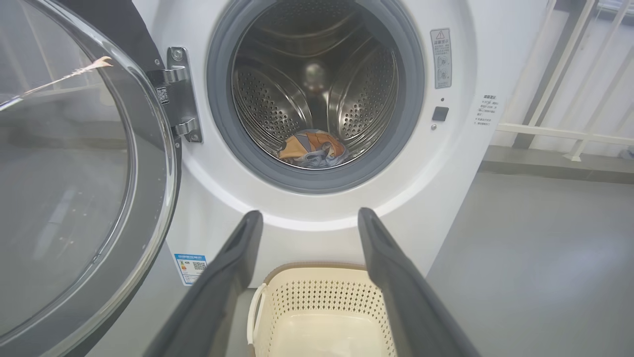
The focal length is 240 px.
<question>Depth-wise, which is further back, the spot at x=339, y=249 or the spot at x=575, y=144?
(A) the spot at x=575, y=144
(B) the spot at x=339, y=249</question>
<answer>(A)</answer>
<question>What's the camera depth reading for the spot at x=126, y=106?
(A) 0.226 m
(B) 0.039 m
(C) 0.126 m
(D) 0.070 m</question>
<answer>(A)</answer>
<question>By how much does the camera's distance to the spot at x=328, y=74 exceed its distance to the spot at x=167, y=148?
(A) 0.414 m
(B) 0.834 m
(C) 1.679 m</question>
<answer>(A)</answer>
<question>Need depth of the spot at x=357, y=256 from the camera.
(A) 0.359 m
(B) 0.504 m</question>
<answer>(B)</answer>
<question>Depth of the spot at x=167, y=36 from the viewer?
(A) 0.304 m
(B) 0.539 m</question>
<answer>(A)</answer>
